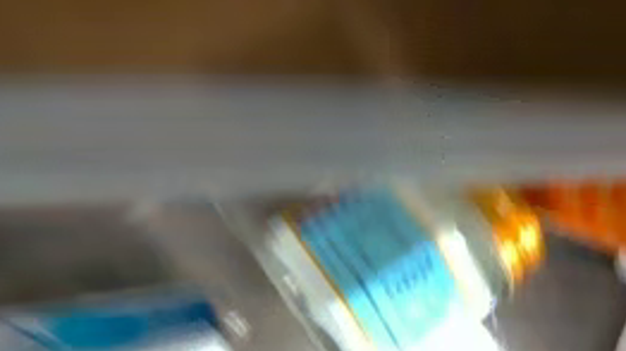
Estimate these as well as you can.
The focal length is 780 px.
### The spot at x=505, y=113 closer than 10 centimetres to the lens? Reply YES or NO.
NO.

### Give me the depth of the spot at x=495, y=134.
Roughly 20.9 centimetres.

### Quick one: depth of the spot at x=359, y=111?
Roughly 19.3 centimetres.

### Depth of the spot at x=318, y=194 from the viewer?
Roughly 19.2 centimetres.

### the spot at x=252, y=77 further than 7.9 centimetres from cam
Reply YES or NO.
YES.

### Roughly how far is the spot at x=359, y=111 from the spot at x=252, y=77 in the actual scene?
Roughly 2.9 centimetres.

